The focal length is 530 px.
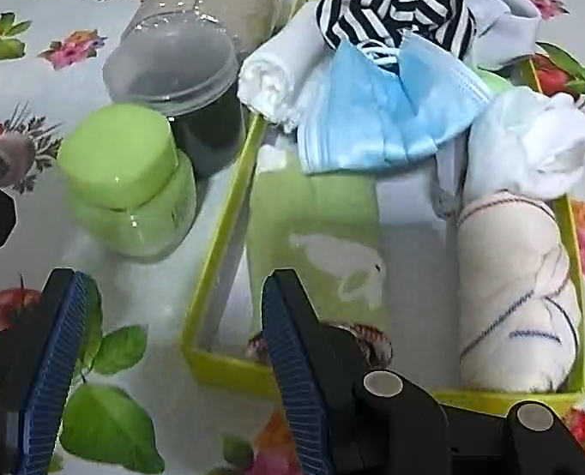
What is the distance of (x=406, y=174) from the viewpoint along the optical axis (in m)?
0.272

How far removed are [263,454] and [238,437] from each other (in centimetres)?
1.2

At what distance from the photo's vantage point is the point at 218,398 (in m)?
0.206

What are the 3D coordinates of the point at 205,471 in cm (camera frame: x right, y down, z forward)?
(-2.8, 9.0, 18.6)

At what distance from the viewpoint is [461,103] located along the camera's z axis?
20.6 cm

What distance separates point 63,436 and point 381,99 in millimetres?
201

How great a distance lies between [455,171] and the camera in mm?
217

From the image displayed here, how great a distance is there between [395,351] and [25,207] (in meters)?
0.212

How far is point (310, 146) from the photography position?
216 mm

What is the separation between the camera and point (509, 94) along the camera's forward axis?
21.2 centimetres

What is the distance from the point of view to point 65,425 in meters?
0.196

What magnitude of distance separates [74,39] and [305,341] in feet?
1.261

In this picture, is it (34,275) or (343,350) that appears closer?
(343,350)

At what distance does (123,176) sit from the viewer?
203 mm

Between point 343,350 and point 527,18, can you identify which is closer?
point 343,350

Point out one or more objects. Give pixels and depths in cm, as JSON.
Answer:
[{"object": "shallow yellow-green tray", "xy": [214, 261], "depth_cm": 21.1}, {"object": "striped sock", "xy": [403, 11], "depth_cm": 25.7}, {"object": "crumpled blue mask", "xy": [387, 108], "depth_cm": 22.7}]

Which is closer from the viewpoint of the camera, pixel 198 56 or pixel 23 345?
pixel 23 345

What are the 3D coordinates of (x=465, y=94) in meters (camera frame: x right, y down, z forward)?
(0.074, -0.055, 0.206)
